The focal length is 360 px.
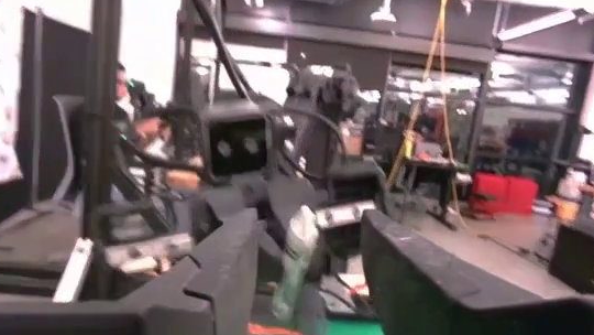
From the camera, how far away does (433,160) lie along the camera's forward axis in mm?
4044

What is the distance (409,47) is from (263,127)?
189.06 inches

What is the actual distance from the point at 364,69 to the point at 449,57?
1100mm

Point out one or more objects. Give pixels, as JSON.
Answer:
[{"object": "crayon", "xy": [296, 252]}, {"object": "person", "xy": [131, 94]}]

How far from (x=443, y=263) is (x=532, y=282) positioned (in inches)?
137.00

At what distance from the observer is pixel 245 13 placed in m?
4.427

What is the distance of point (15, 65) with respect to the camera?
247.3cm

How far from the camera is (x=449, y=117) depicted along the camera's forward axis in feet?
15.644

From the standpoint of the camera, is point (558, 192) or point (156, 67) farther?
point (558, 192)

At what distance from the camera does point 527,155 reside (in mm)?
5002

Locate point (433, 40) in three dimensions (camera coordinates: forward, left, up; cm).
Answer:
(456.6, -172.5, 160.4)

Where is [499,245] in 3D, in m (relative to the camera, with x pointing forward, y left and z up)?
(3.693, -2.061, -0.789)

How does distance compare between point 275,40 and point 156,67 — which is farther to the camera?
point 275,40

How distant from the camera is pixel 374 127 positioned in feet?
12.702

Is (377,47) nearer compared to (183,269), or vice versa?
(183,269)

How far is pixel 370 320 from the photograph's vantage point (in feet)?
2.013

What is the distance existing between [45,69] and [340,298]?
126.10 inches

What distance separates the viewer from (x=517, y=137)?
4.957 metres
